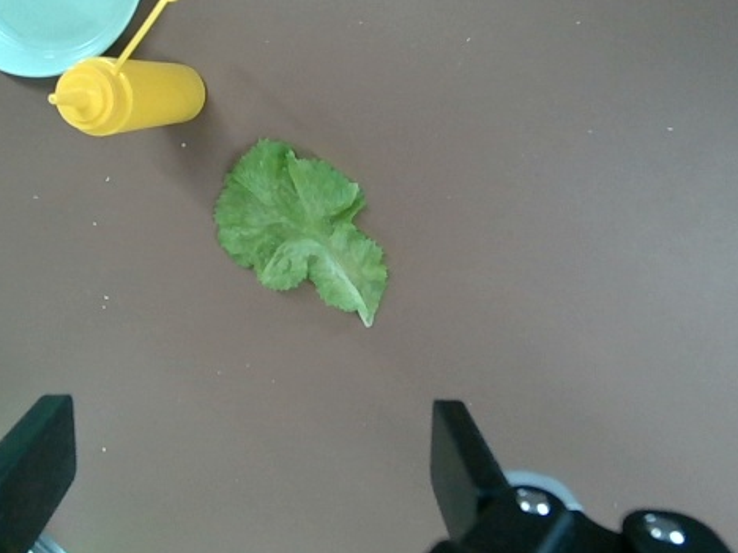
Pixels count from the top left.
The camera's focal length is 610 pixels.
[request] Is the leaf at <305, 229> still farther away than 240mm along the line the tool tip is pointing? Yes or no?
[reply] Yes
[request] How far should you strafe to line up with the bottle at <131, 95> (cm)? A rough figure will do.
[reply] left 9
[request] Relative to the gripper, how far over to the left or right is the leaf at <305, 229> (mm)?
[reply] right 19
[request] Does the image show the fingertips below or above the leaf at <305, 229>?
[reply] Below
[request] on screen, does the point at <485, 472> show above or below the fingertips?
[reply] Below
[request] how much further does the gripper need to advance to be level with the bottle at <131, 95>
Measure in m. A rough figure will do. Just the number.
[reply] 0.21
